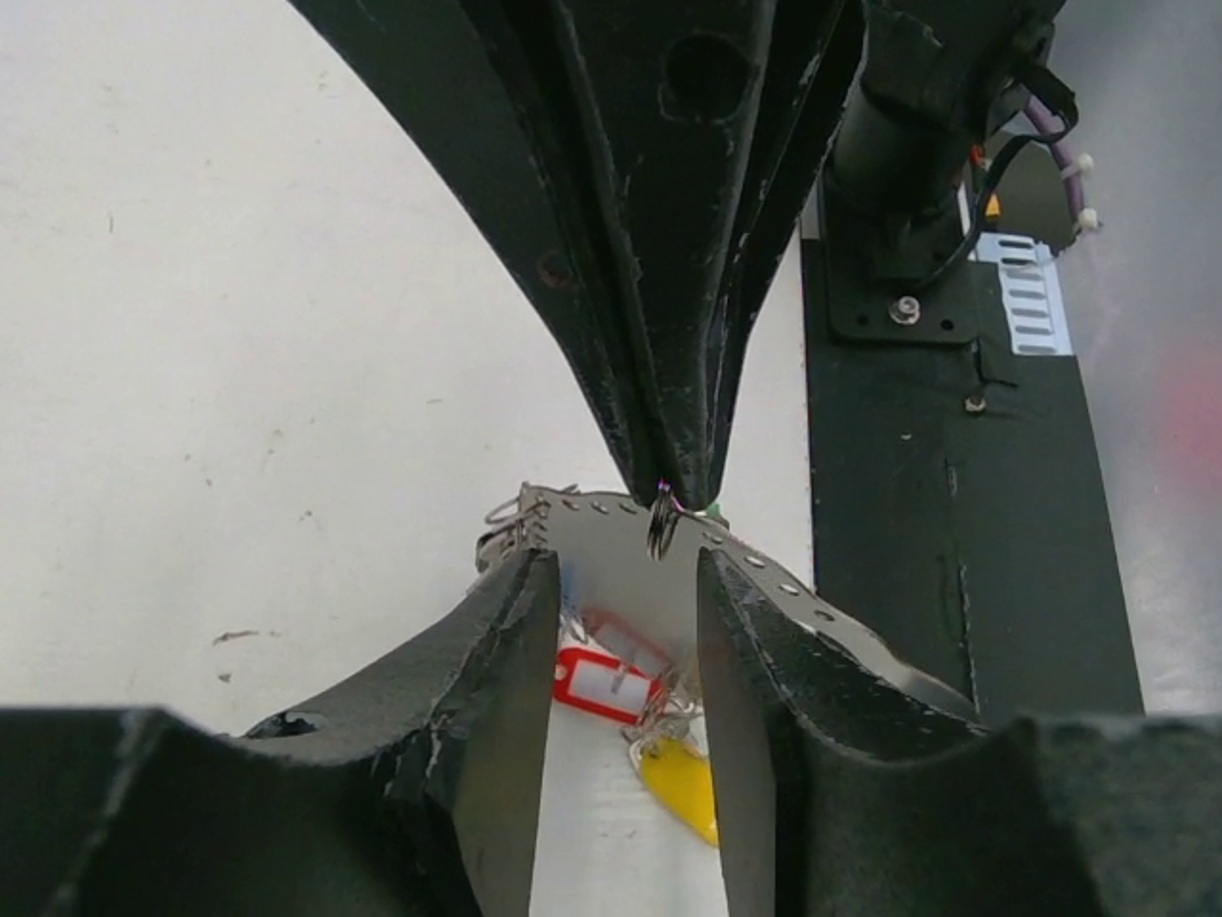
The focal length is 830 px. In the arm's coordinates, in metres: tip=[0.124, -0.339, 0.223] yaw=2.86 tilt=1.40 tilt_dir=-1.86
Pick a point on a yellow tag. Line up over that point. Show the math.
Yellow tag: at (674, 772)
Going straight down, the gripper lands at: (625, 569)
Gap right in the image ≈ 0.022 m
Gap up in the image ≈ -0.003 m
Image right, in the arm's axes = (cos(yaw), sin(yaw)) = (cos(2.86), sin(2.86)) = (-0.961, 0.278)
Image up, in the arm's axes = (-sin(yaw), cos(yaw)) = (-0.278, -0.961)
Move = gap right × image right + gap up × image up = 0.022 × (-0.961, 0.278) + (-0.003) × (-0.278, -0.961) = (-0.020, 0.009) m
Goal = tip + move = (0.124, -0.339) + (-0.020, 0.009) = (0.104, -0.330) m
Length of the move = √((-0.020)² + 0.009²) = 0.022 m
Already lined up (within 0.02 m)? 0.022 ≥ 0.02, so no
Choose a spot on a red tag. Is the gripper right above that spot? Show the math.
Red tag: at (608, 696)
Going straight down, the gripper lands at: (625, 569)
Gap right in the image ≈ -0.004 m
Gap up in the image ≈ 0.025 m, ignoring height (the point only appears below the landing spot because of the viewpoint)
Image right, in the arm's axes = (cos(yaw), sin(yaw)) = (cos(2.86), sin(2.86)) = (-0.961, 0.278)
Image up, in the arm's axes = (-sin(yaw), cos(yaw)) = (-0.278, -0.961)
Move = gap right × image right + gap up × image up = -0.004 × (-0.961, 0.278) + 0.025 × (-0.278, -0.961) = (-0.003, -0.025) m
Goal = tip + move = (0.124, -0.339) + (-0.003, -0.025) = (0.121, -0.364) m
Length of the move = √((-0.003)² + (-0.025)²) = 0.025 m
Lined up (within 0.02 m)? 0.025 ≥ 0.02, so no
